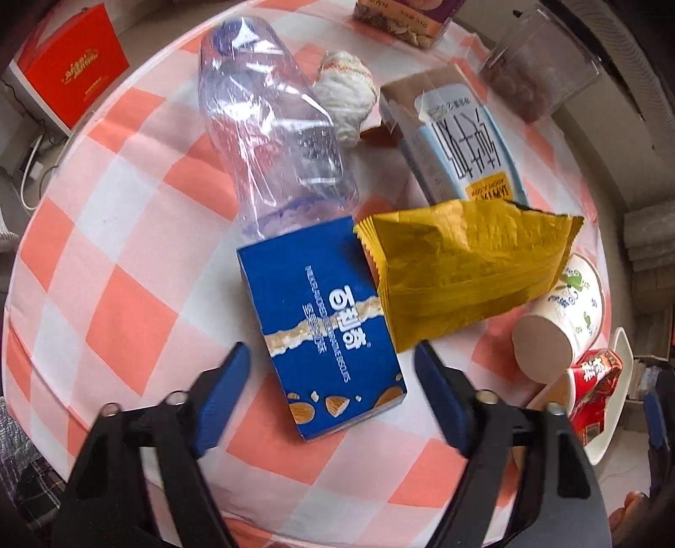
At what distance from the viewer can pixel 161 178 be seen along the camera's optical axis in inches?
4.84

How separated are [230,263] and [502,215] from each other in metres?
0.134

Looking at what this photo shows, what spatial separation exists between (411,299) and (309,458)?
0.342ft

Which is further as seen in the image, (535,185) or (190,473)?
(535,185)

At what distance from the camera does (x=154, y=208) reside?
121 millimetres

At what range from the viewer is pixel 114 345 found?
10.8 centimetres

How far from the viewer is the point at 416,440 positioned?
0.132 meters

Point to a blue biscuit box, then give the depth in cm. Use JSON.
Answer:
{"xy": [321, 321], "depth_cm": 10.9}

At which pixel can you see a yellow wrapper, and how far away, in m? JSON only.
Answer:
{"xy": [464, 270], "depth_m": 0.105}

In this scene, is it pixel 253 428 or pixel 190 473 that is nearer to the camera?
pixel 190 473

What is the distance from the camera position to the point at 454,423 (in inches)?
2.67

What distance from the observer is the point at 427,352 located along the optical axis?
0.322 feet

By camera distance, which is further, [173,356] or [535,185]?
[535,185]

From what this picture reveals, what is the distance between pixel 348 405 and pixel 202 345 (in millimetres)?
78

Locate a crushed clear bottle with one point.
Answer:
(270, 127)

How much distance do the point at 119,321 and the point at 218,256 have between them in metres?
0.074

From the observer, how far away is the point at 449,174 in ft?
0.347

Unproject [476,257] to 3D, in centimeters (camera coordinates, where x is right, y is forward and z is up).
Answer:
(6.4, 10.3, 0.9)

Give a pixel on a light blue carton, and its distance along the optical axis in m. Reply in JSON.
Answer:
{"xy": [464, 143], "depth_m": 0.101}

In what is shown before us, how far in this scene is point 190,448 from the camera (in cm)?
5.1

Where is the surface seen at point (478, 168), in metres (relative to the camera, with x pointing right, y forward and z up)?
(0.071, 0.104, 0.054)

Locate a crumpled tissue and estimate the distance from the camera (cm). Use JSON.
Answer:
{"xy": [346, 97], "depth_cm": 12.0}
